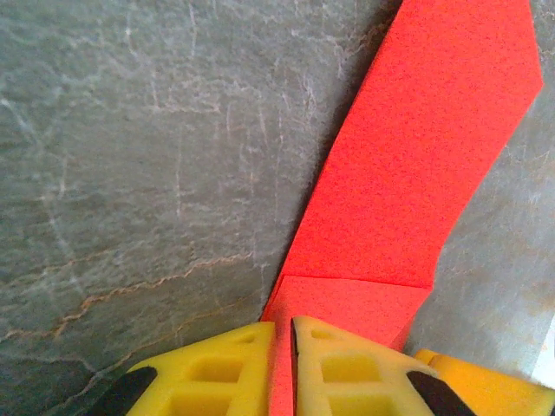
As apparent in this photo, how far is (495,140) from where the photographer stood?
15.5 centimetres

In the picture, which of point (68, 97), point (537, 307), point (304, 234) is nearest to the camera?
point (68, 97)

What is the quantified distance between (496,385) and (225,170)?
0.127 metres

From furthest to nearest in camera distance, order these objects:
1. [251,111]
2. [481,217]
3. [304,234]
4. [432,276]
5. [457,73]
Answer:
[481,217] > [432,276] > [457,73] > [304,234] > [251,111]

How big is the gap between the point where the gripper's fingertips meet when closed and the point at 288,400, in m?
0.030

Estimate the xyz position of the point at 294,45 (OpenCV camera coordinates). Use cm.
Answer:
(0.5, -3.6, 7.4)

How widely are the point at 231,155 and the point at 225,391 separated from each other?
0.146ft

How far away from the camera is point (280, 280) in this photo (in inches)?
3.60

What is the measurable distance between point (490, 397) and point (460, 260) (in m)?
0.074

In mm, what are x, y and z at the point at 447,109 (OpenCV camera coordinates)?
(62, -36, 121)

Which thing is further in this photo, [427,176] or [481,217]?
[481,217]

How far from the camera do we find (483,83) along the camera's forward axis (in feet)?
0.435

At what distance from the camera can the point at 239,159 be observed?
0.073 m

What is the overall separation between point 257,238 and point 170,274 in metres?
0.022

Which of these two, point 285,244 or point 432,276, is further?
point 432,276

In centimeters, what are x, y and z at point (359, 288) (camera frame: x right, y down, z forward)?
(3.0, 2.7, 11.8)

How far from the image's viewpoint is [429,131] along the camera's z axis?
11.8 cm

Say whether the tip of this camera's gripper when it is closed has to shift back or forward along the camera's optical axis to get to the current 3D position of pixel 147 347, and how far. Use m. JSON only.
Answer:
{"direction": "back", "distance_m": 0.023}

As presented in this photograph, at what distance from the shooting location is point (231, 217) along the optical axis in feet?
0.248

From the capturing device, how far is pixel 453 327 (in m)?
0.200

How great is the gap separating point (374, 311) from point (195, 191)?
0.301ft

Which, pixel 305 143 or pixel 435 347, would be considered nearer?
pixel 305 143

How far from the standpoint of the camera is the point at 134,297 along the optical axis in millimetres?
66

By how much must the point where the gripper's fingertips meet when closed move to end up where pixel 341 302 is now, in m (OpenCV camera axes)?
(0.021, -0.004, 0.019)

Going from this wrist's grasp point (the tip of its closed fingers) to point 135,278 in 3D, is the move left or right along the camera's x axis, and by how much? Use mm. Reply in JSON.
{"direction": "left", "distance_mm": 27}

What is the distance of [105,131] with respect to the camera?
0.055 meters

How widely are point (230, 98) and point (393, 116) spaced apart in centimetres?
5.6
